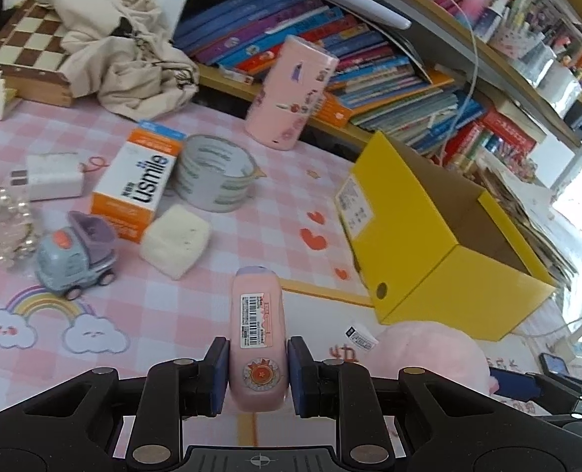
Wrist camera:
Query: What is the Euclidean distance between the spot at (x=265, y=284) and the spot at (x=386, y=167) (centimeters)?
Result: About 30.5 cm, straight-line.
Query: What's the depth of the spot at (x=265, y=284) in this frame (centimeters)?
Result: That's 16.6 cm.
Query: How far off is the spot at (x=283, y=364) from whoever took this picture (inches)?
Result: The camera is 5.3 in from the spot at (x=283, y=364).
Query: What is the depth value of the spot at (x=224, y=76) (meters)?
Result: About 0.589 m.
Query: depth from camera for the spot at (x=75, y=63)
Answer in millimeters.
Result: I'd say 335 mm.
